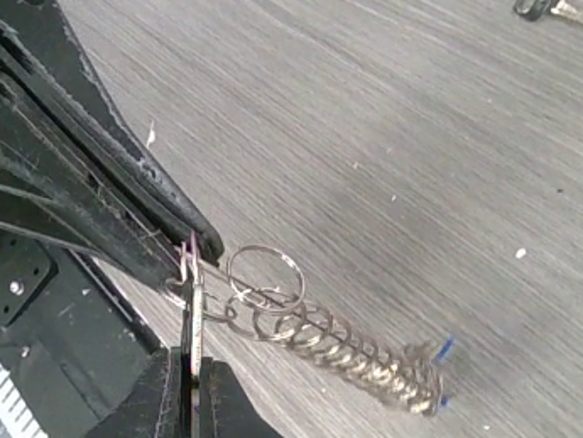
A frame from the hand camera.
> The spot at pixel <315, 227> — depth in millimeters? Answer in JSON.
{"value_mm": 431}
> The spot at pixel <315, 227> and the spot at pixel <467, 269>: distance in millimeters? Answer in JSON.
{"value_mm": 97}
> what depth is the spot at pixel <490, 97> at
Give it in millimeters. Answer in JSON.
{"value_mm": 417}
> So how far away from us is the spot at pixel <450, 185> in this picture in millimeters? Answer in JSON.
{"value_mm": 408}
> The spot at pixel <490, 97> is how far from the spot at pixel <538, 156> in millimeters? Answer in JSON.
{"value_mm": 47}
